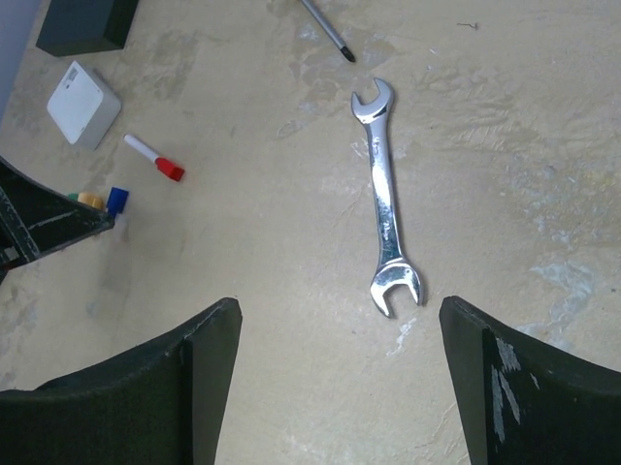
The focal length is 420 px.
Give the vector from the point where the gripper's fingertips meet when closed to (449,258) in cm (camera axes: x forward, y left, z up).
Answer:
(11.0, -7.6, 1.2)

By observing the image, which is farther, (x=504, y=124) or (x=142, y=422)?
(x=504, y=124)

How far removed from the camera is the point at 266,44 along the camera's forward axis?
0.390m

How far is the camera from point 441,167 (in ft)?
0.896

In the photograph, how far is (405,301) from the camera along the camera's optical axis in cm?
26.7

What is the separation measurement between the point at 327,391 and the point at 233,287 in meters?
0.116

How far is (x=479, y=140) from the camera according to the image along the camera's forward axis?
0.263 metres

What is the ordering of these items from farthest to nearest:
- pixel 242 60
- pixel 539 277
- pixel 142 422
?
pixel 242 60, pixel 539 277, pixel 142 422

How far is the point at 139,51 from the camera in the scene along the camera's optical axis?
500 millimetres

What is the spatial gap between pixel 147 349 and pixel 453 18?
298 millimetres

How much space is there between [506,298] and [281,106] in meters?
0.237

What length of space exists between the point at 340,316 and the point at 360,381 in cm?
4.5

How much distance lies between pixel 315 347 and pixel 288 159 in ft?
0.492

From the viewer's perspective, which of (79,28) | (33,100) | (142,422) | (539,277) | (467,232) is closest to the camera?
(142,422)

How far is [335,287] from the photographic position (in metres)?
0.297

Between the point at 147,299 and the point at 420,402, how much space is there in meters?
0.266

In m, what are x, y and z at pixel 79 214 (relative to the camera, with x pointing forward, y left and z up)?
(0.373, 0.195, 0.015)

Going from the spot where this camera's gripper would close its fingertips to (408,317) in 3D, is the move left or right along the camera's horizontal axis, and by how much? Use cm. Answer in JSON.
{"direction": "right", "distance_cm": 5.1}

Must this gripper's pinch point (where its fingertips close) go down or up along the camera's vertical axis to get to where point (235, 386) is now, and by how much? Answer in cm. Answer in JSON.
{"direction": "down", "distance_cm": 8.9}

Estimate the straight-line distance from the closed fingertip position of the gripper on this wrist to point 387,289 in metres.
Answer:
0.131

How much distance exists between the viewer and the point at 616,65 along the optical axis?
228 mm

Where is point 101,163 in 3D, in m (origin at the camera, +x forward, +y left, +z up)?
(0.490, 0.232, 0.077)

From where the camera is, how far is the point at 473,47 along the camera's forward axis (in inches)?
10.97

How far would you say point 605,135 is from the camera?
0.224m

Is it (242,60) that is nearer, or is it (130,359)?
(130,359)

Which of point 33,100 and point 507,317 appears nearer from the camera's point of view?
point 507,317

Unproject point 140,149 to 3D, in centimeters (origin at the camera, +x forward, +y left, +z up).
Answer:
(44.2, 17.1, 8.4)
